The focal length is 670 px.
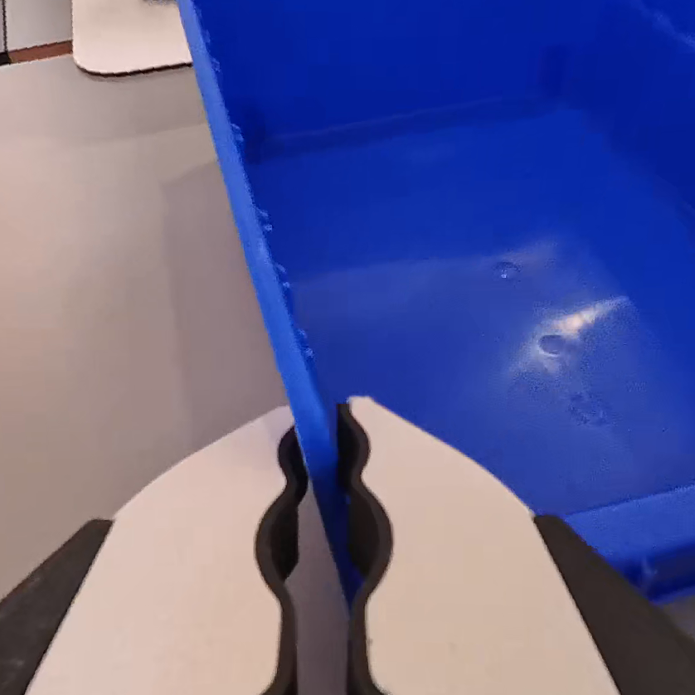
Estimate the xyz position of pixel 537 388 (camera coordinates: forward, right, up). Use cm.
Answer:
(23.6, 6.6, -1.7)

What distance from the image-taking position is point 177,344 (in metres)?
0.260

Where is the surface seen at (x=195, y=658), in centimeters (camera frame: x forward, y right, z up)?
(6.9, -1.7, -3.5)

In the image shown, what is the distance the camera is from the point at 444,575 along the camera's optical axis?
8.2cm

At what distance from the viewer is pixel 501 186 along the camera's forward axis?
322 mm

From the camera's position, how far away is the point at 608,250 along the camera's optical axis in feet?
0.946

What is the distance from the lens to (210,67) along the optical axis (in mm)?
204

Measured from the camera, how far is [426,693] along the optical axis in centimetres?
6.5

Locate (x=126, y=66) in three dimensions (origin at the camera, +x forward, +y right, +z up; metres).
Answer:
(0.419, -0.129, 0.156)

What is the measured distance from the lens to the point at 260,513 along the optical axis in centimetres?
9.3

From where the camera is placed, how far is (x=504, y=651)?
0.232 ft

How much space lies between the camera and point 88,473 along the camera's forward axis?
0.216 meters
